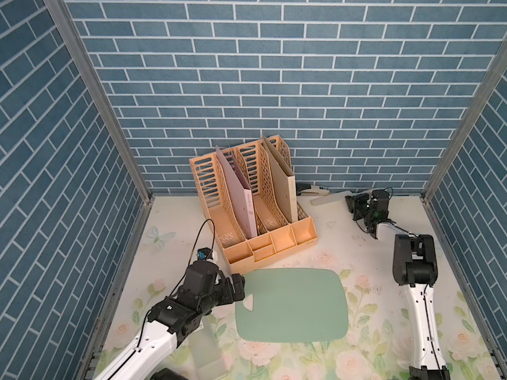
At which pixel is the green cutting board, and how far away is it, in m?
(291, 306), 0.923 m
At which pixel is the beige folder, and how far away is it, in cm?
(286, 178), 86.7 cm
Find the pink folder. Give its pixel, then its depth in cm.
(241, 195), 83.4 cm
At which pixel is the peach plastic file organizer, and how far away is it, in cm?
(248, 191), 82.5 cm
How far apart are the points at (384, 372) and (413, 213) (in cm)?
64.2
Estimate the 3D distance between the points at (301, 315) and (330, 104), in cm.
68.3
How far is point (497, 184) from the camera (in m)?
0.888
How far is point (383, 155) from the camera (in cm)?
112.7
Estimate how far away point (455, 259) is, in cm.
109.6
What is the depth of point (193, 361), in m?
0.814
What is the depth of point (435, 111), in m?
0.992
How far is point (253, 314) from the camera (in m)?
0.910
